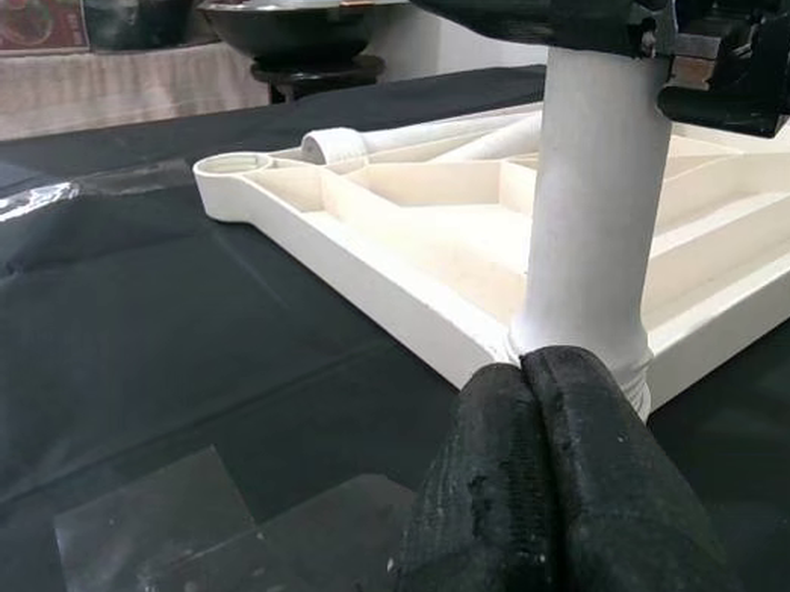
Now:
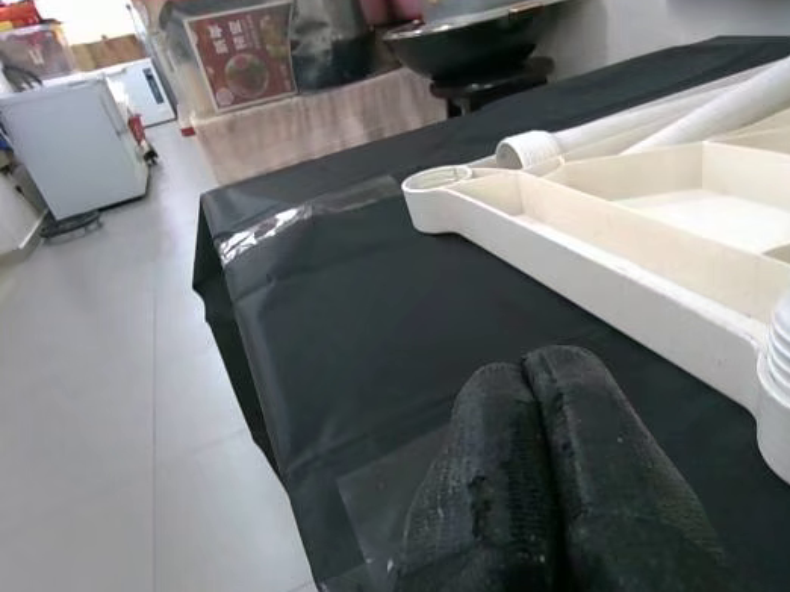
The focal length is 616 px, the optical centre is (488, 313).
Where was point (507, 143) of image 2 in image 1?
[312, 136]
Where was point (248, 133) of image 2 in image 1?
[21, 87]
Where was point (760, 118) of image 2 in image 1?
hidden
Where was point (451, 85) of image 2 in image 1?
[275, 70]
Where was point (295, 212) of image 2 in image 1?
[58, 189]
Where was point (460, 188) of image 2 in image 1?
[257, 177]
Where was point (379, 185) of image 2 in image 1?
[168, 169]
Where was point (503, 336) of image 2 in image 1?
[280, 339]
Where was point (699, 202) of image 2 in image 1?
[496, 217]
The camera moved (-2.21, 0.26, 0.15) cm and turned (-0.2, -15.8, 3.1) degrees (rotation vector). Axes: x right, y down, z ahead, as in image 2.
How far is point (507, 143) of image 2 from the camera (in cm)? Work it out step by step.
Match in image 1: (312, 136)
Lens distortion: small
Without the rotation = (312, 136) rotated by (0.2, 15.8, -3.1) degrees = (477, 146)
Shift in x = 477 - 507 = -30 px
Pixels from centre = 477 - 488 = -11 px
Depth = (focal length * move right - pixels from centre * move ahead) / shift = (616 * (-2.21) - (-11) * 0.15) / (-30) = (-1361.36 - (-1.65)) / (-30) = -1359.71 / (-30) = 45.3 cm
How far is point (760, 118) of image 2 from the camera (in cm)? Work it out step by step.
Match in image 1: hidden, so can't triangulate
Estimated depth: about 46.0 cm
